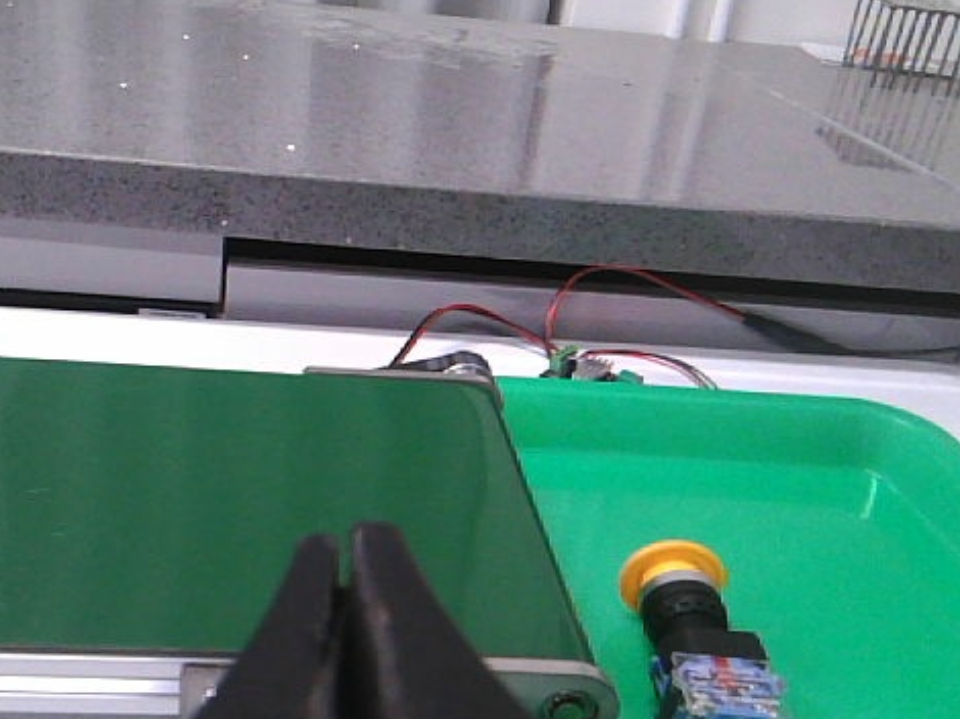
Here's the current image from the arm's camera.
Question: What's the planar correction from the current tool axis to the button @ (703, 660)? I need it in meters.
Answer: The gripper should go 0.113 m to the right and 0.142 m down.

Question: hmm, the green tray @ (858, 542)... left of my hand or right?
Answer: Right!

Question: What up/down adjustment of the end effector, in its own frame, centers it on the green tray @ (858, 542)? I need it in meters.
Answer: Move the gripper 0.167 m down.

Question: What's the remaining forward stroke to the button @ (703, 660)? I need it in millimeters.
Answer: Around 172 mm to go.

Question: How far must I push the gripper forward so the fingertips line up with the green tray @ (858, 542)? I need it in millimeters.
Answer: 283 mm.

